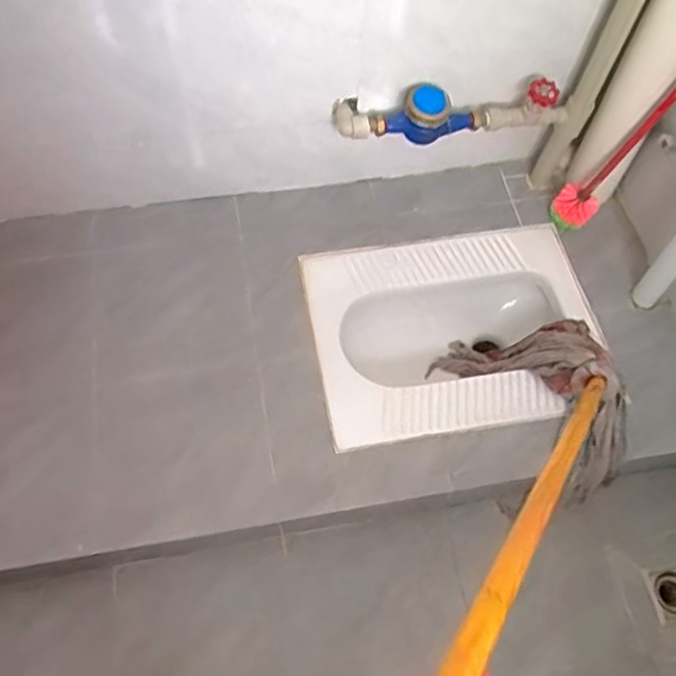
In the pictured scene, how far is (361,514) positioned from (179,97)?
859 mm

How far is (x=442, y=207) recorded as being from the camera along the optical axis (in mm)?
1423

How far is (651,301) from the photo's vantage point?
130.9 cm

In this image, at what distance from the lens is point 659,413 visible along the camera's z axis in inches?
47.18

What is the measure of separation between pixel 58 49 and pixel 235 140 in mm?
363

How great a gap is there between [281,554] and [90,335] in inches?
22.25

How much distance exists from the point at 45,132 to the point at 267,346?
582 millimetres

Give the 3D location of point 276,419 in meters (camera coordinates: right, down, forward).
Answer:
(-0.113, 0.150, 1.165)

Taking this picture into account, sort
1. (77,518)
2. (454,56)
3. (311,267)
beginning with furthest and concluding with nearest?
(311,267) > (454,56) > (77,518)

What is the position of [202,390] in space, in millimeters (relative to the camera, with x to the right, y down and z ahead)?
(-258, 101, 1206)

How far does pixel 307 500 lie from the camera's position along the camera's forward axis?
1.109 meters

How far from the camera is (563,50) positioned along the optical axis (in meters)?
1.194

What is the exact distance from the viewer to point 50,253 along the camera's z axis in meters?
1.324

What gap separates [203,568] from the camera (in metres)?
1.172

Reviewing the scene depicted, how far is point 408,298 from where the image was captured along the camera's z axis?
4.503ft

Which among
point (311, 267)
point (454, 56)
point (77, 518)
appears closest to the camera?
point (77, 518)

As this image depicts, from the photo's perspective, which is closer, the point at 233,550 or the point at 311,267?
the point at 233,550

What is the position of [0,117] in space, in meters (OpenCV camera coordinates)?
(-0.617, -0.403, 1.160)

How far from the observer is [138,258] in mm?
1329

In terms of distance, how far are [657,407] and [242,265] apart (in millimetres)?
864

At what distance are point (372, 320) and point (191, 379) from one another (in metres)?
0.391

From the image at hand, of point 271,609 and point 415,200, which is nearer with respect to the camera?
point 271,609

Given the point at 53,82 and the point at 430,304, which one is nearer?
the point at 53,82
